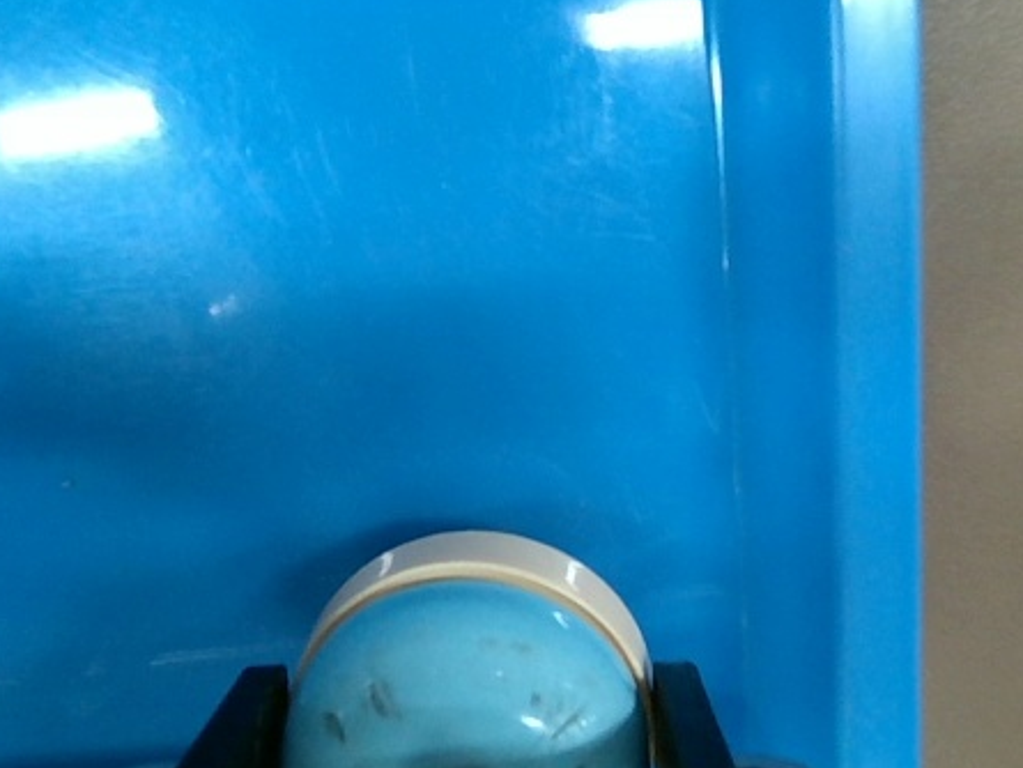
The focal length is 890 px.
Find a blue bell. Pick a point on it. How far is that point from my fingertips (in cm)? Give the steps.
Where the fingertips would meet: pixel (468, 700), depth ≈ 16.4 cm
Blue bell: pixel (470, 718), depth ≈ 12.3 cm
Forward = object depth - fingertip depth = 12.3 - 16.4 = -4.1 cm
Right of the fingertips ≈ 0.3 cm
Down from the fingertips ≈ -1.2 cm
Total distance = √(forward² + right² + down²) = √((-4.1)² + 0.3² + (-1.2)²) = 4.3 cm
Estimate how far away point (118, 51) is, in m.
0.16
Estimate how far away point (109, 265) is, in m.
0.16
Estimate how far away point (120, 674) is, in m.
0.18
